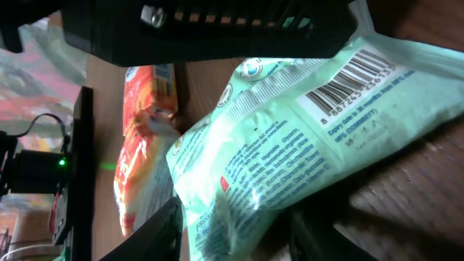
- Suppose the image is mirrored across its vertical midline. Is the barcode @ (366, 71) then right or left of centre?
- left
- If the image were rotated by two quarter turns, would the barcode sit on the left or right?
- left
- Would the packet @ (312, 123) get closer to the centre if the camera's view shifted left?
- no
